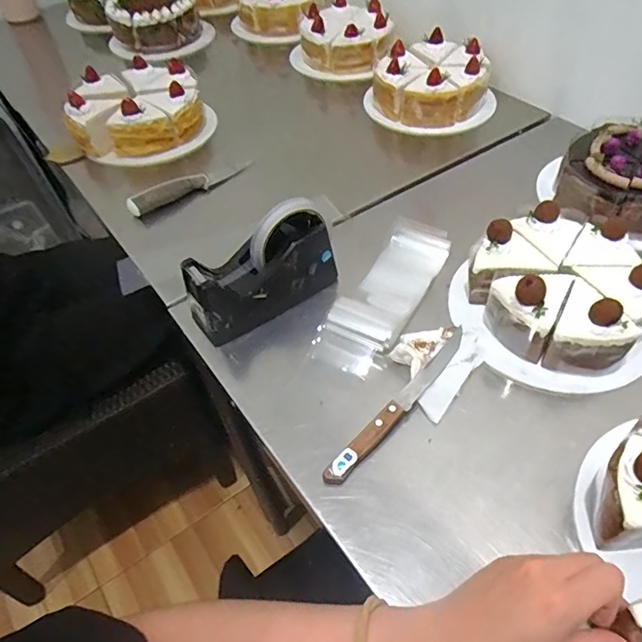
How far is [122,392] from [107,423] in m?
0.065

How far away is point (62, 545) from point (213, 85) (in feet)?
3.318

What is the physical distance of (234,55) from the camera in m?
1.145

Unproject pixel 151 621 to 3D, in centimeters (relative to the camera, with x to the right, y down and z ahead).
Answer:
(-12.2, 21.7, 34.0)

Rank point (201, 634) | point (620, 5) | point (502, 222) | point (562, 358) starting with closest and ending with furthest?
point (201, 634), point (562, 358), point (502, 222), point (620, 5)

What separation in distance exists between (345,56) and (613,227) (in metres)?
0.540

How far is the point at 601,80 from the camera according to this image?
744 mm

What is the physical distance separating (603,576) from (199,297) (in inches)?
15.43

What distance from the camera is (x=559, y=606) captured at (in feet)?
0.859

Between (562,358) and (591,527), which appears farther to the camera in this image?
(562,358)

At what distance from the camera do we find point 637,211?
0.535 metres

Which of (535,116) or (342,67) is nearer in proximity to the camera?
(535,116)

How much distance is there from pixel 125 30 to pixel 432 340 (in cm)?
86.2

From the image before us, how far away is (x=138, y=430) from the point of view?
0.887 m

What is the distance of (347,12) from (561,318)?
72.5 cm

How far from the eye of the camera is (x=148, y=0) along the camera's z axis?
97.8cm

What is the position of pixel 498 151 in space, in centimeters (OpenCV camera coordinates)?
(25.5, -24.1, 69.7)

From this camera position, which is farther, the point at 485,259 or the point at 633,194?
the point at 633,194

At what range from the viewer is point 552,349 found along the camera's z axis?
1.436 ft

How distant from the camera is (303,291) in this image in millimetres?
531

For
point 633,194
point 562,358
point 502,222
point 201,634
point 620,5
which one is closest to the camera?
point 201,634

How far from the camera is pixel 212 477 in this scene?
1.108 m

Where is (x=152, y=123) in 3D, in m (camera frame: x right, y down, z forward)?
(-0.232, -0.271, 0.703)
